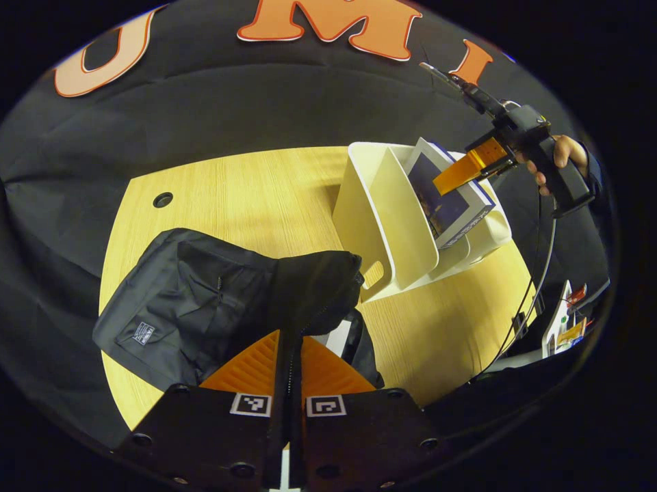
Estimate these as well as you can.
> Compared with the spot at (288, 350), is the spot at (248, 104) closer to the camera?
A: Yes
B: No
B
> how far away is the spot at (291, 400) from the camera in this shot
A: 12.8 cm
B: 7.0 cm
B
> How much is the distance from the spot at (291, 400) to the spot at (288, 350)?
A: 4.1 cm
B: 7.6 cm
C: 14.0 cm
A
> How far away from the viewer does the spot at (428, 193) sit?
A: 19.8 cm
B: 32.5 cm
B
